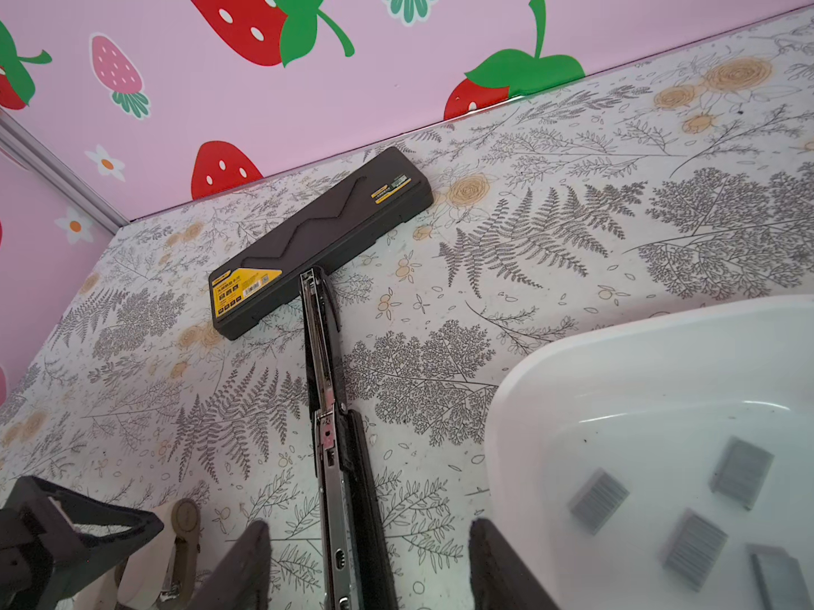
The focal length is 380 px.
Of the statements the stapler at (x=333, y=466) is nearer or the yellow label at (x=242, y=287) is nearer, regarding closeness to the lens, which one is an error?
Answer: the yellow label is nearer
Moving straight at a fixed speed, which of the yellow label at (x=242, y=287) or the stapler at (x=333, y=466) would take the camera fewer seconds to touch?
Answer: the stapler
